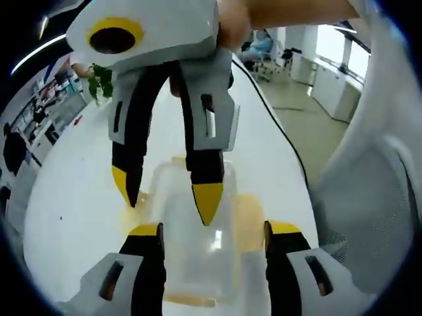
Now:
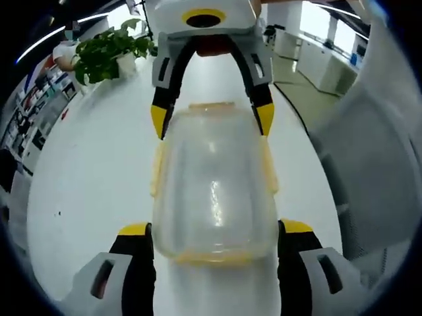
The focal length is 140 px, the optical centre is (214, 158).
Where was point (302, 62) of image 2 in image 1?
[317, 88]
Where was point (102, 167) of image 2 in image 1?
[102, 190]
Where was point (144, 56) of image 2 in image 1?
hidden
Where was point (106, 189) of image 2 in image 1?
[104, 212]
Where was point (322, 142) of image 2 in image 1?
[320, 193]
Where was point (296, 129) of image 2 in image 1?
[294, 178]
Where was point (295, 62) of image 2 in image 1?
[310, 88]
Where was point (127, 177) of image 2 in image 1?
[123, 207]
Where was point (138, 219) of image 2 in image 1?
hidden
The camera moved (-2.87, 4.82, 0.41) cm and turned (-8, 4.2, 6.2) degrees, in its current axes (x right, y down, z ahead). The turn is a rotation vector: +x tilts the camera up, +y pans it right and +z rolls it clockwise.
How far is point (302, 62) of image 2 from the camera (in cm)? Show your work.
Match in image 1: (317, 88)
Lens distortion: too large to triangulate
Estimated depth ≈ 191.8 cm
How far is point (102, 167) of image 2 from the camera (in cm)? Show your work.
Match in image 1: (102, 190)
Lens distortion: too large to triangulate
Estimated depth ≈ 21.9 cm
